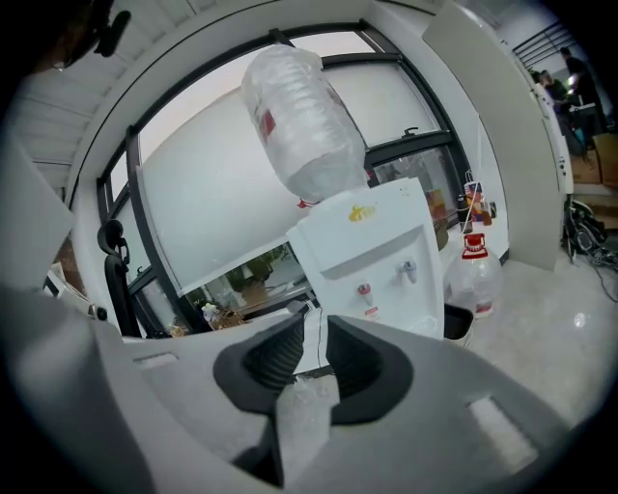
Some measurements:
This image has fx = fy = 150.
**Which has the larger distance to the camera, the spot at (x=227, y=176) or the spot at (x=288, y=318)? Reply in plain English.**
Between the spot at (x=227, y=176) and the spot at (x=288, y=318), the more distant from the lens is the spot at (x=227, y=176).

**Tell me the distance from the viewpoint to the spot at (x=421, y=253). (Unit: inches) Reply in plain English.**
In camera coordinates, the spot at (x=421, y=253) has a depth of 11.5 inches.

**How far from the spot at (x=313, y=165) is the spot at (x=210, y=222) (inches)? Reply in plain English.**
Straight-line distance, the spot at (x=210, y=222) to the spot at (x=313, y=165): 37.6 inches.

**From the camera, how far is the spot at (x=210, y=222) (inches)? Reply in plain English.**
The spot at (x=210, y=222) sits 36.1 inches from the camera.

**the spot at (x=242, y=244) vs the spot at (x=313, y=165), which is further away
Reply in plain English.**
Between the spot at (x=242, y=244) and the spot at (x=313, y=165), the greater distance from the camera belongs to the spot at (x=242, y=244).

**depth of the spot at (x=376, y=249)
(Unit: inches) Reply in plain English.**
The camera depth at the spot at (x=376, y=249) is 12.1 inches.

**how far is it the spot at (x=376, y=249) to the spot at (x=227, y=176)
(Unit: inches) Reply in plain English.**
The real-world distance between the spot at (x=376, y=249) and the spot at (x=227, y=176) is approximately 40.5 inches.

